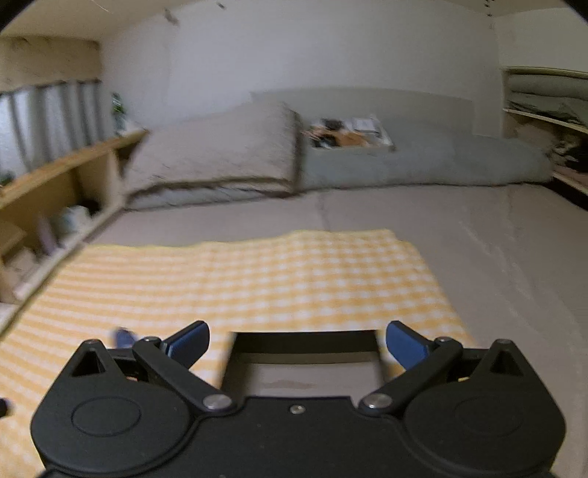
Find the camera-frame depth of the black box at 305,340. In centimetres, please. Somewhere near 34.4 centimetres.
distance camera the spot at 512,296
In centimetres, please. Depth: 43.5 centimetres.
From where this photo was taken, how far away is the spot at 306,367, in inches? It's about 14.6 inches away.
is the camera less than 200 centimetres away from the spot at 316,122 Yes.
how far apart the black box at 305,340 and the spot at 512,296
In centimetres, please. approx 44.0 centimetres
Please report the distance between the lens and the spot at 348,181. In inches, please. 39.5 inches from the camera.
